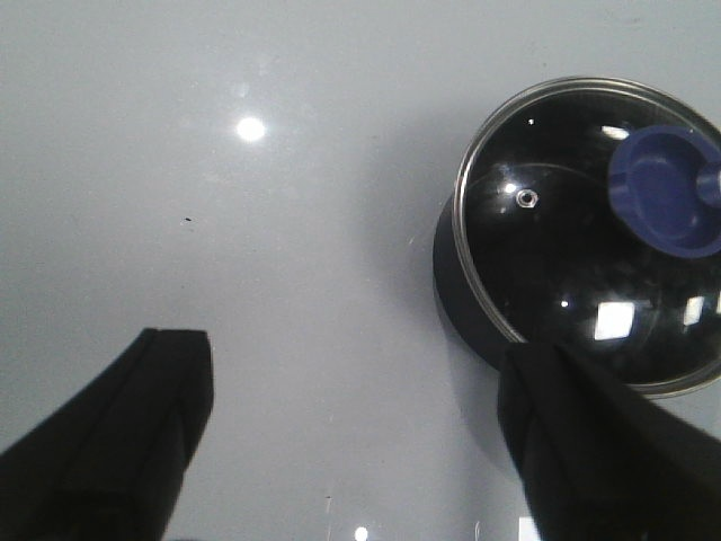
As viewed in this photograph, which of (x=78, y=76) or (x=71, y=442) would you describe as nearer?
(x=71, y=442)

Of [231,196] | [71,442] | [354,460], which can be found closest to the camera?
[71,442]

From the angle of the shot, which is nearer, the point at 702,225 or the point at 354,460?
the point at 702,225

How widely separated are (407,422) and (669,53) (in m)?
0.350

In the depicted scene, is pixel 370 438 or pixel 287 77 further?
pixel 287 77

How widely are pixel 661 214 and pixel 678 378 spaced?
93 mm

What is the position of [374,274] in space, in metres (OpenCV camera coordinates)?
(0.009, 0.019, 0.361)

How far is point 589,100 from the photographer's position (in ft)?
1.043

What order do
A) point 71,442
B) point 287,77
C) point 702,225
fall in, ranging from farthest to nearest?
point 287,77 → point 702,225 → point 71,442

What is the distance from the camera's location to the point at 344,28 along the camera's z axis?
1.358ft

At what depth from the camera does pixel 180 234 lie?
14.01 inches

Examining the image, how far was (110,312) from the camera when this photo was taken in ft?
1.109

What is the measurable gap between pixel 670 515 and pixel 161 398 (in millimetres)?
72

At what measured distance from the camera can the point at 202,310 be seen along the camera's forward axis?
34.4 cm

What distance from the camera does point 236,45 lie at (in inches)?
15.77

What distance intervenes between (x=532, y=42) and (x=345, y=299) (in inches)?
9.76

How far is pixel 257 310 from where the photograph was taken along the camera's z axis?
347 mm

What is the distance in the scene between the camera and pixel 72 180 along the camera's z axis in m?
0.359

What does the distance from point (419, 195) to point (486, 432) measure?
158 millimetres

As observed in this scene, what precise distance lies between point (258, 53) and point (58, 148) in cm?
14.9

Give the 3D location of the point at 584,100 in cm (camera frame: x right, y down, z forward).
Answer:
(12.7, -8.3, 31.8)

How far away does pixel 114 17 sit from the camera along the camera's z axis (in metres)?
0.397

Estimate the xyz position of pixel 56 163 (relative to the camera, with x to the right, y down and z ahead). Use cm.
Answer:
(-19.7, -5.3, 36.1)
